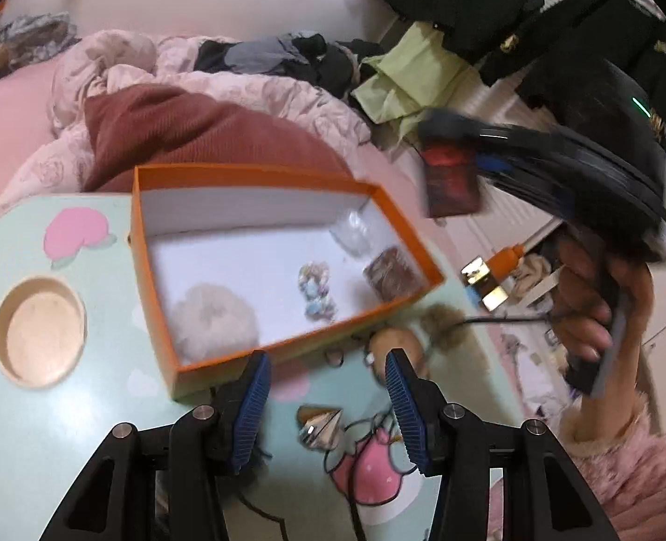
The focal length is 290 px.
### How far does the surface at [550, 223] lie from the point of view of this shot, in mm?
696 millimeters.

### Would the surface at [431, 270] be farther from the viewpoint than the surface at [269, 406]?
Yes.

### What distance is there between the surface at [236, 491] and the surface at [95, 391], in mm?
100 millimeters.

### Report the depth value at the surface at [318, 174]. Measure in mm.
242 millimeters.

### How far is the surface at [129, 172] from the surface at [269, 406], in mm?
234 millimeters.

